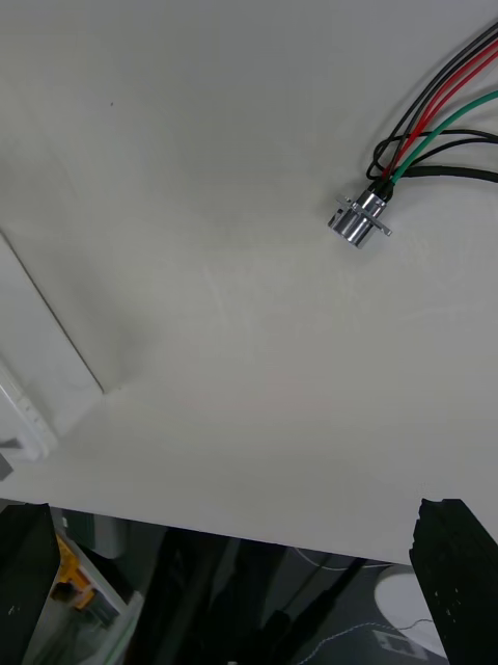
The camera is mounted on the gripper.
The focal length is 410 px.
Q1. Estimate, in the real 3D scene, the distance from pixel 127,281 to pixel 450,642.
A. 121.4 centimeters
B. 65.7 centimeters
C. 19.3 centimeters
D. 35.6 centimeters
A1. D

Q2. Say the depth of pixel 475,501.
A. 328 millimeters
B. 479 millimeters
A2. A

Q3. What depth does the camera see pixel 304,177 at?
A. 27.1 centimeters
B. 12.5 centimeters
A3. A

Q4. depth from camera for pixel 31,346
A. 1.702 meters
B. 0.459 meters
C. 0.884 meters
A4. B

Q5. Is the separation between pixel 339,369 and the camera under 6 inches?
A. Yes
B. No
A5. B

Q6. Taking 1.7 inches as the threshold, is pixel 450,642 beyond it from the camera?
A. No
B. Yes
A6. B

